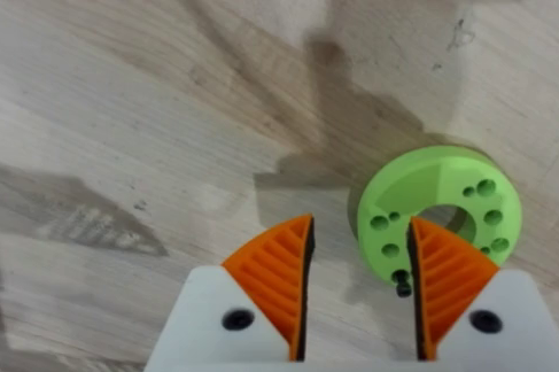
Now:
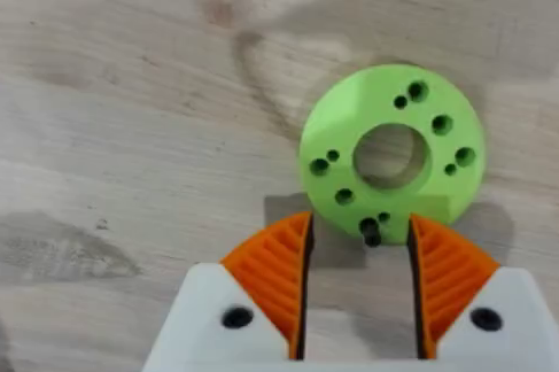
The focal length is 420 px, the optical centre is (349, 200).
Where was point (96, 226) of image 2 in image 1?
[134, 205]
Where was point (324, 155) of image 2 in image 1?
[386, 214]
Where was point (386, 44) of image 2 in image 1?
[468, 129]
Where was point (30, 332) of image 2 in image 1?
[30, 280]
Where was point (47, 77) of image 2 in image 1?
[126, 56]
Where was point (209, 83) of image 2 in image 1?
[295, 112]
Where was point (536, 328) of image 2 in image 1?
on the gripper
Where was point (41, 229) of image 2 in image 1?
[72, 193]
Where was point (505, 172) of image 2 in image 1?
[516, 252]
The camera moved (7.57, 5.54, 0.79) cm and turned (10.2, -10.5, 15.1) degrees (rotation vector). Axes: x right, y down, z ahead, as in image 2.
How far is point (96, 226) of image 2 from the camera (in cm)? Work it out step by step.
In image 1: (134, 205)
Lens distortion: small
Without the rotation = (134, 205) rotated by (-10.2, 10.5, -15.1) degrees = (236, 321)
Disparity in x = 236 - 96 = 140 px
Pixels from centre = 236 - 349 = -113 px
Depth = (focal length * move right - pixels from centre * move ahead) / disparity = (420 * 7.57 - (-113) * 0.79) / 140 = (3179.4 - (-89.27)) / 140 = 3268.67 / 140 = 23.3 cm
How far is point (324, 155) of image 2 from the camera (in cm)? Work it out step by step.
In image 1: (386, 214)
Lens distortion: small
Without the rotation = (386, 214) rotated by (-10.2, 10.5, -15.1) degrees = (479, 270)
Disparity in x = 479 - 324 = 155 px
Pixels from centre = 479 - 349 = 130 px
Depth = (focal length * move right - pixels from centre * move ahead) / disparity = (420 * 7.57 - 130 * 0.79) / 155 = (3179.4 - 102.7) / 155 = 3076.7 / 155 = 19.8 cm
